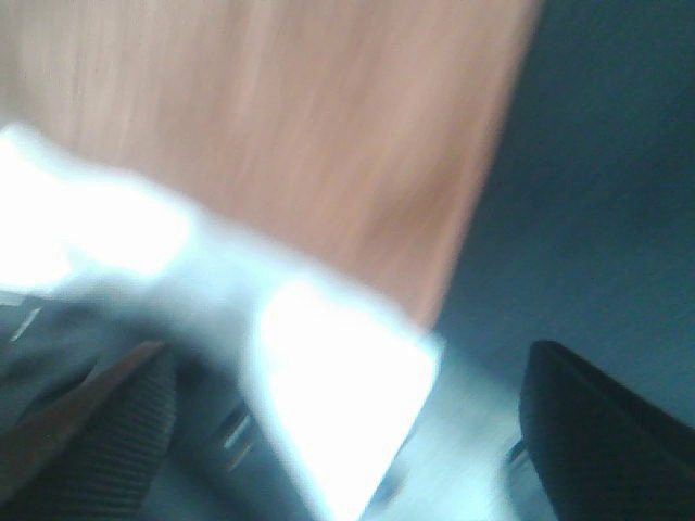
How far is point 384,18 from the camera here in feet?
0.560

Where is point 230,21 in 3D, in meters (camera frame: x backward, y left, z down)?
(-0.186, 0.040, -0.075)

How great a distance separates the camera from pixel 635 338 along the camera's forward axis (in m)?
0.204

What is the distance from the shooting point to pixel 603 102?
0.165m

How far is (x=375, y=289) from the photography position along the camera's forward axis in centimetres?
22.8

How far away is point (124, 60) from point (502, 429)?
22.2 centimetres

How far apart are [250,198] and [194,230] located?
36mm

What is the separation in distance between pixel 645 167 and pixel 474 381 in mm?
114

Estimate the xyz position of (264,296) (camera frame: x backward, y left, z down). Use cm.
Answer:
(-24.9, 3.8, 2.5)

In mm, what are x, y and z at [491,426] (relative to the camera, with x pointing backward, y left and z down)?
(-249, -65, 84)

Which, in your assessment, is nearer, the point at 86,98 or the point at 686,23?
the point at 686,23

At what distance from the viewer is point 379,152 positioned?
19.5 cm

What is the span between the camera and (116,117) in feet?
0.727

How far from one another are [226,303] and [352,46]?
0.137 metres

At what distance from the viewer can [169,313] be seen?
10.80 inches

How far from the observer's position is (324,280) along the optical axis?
234 millimetres

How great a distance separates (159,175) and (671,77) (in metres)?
0.188

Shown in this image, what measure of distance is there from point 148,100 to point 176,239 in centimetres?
6.4

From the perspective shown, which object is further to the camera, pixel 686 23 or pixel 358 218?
pixel 358 218

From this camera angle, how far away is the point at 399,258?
0.216 meters

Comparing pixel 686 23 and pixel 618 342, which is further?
pixel 618 342
